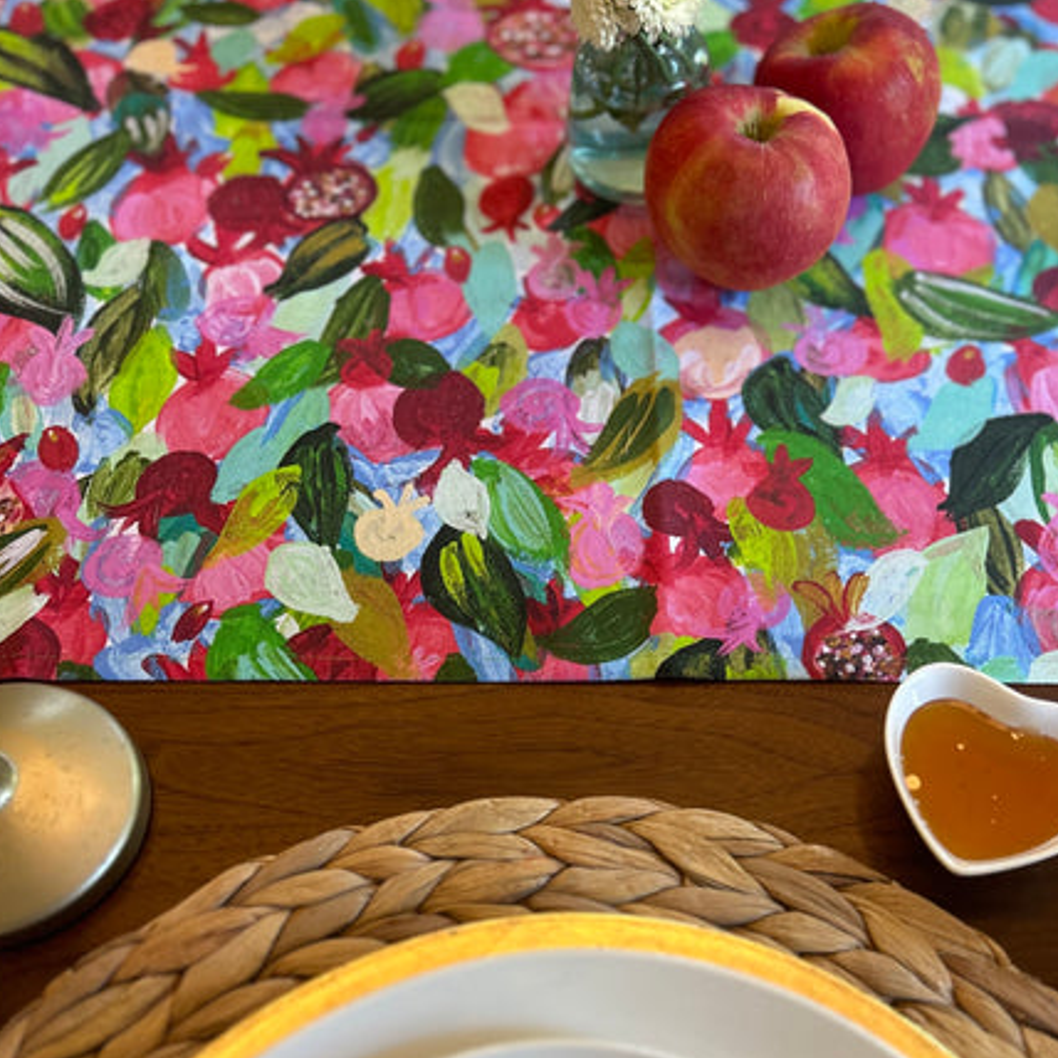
Prompt: Depth to the glass vase, please.
A) 1.01 metres
B) 1.61 metres
C) 0.63 metres
D) 2.59 metres
Response: C) 0.63 metres

Prompt: What depth would a depth sensor at the camera report for the spot at [668, 621]?
A) 0.27 metres
B) 0.56 metres
Response: B) 0.56 metres

Prompt: What's the depth to the white heart-shaped dish?
A) 0.54 metres
B) 0.19 metres
C) 0.11 metres
D) 0.32 metres
Response: A) 0.54 metres

Prompt: how far between the glass vase at pixel [626, 107] and the white heart-shaped dish at pixel [1014, 718]
A) 0.61 metres
B) 0.14 metres
C) 0.29 metres
Response: C) 0.29 metres

Prompt: Is the separation between the red apple at pixel [747, 184] and the camera under 0.3 metres?
A) No
B) Yes
Response: A) No

